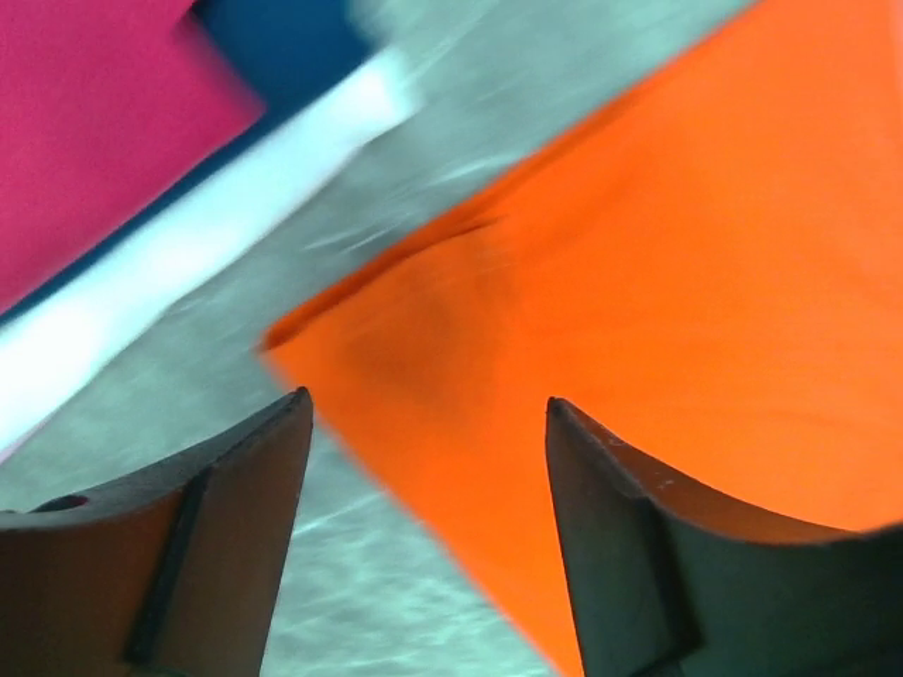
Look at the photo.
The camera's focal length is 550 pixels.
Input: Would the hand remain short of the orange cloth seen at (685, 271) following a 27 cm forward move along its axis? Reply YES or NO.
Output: NO.
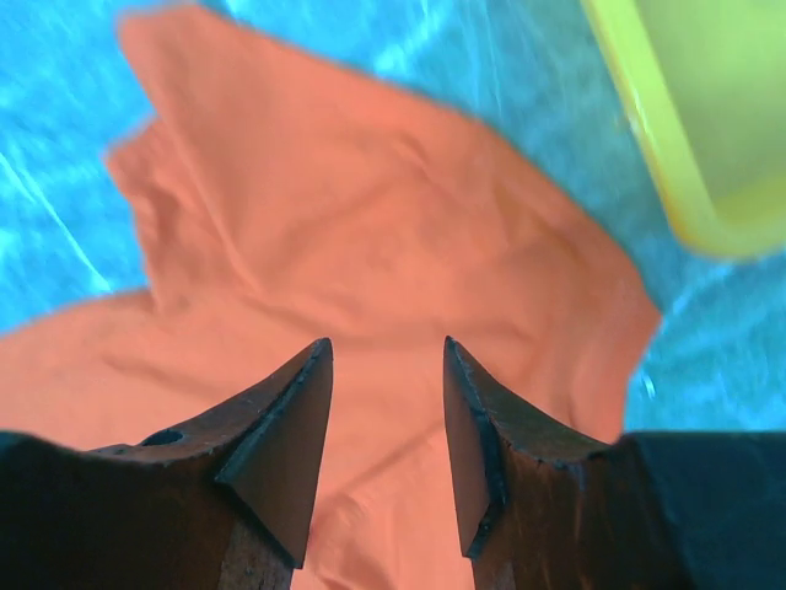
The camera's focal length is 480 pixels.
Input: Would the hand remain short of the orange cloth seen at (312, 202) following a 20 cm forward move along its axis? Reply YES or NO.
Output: NO.
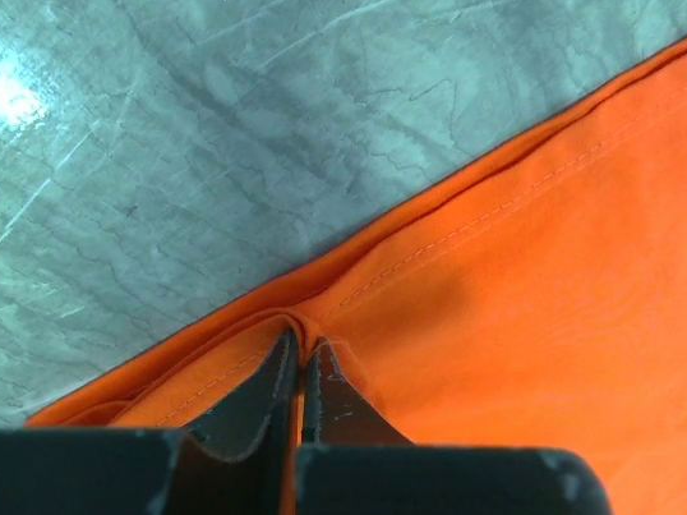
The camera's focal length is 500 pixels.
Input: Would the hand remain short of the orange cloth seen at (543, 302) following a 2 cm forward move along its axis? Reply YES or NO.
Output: YES.
